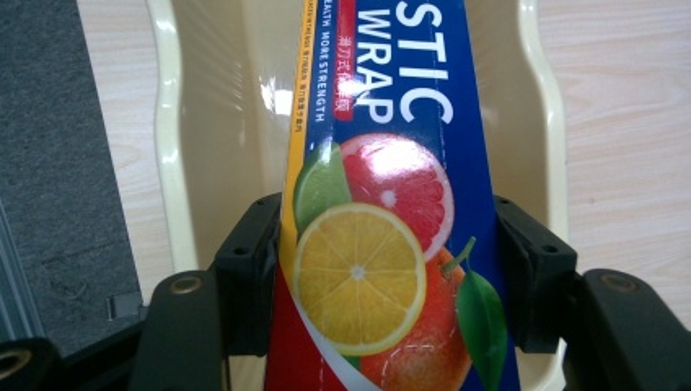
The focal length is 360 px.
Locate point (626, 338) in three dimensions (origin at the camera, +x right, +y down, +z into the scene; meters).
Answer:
(0.043, 0.022, 0.053)

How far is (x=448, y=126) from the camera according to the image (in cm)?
9.5

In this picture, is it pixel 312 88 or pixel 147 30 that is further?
pixel 147 30

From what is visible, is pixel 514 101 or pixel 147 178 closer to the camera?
pixel 514 101

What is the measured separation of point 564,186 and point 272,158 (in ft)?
0.672

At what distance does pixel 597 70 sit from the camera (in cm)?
30.8

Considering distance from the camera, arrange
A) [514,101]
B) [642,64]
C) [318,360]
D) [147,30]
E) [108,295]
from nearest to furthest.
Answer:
[318,360], [514,101], [147,30], [642,64], [108,295]

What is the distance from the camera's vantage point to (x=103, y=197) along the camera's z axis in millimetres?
934

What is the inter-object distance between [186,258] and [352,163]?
89 mm

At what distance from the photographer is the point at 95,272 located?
0.955 metres

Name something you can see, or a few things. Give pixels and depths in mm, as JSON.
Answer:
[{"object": "plastic wrap box", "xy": [391, 212], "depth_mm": 86}]

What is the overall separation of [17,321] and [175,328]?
1278 millimetres

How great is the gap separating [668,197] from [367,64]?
373mm

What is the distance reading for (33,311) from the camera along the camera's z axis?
0.950m

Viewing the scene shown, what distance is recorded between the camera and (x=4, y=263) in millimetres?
929

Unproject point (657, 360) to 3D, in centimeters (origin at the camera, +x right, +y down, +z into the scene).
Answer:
(4.4, 2.3, 5.0)

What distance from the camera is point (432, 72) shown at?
0.104 metres

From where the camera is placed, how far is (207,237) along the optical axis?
0.156 meters
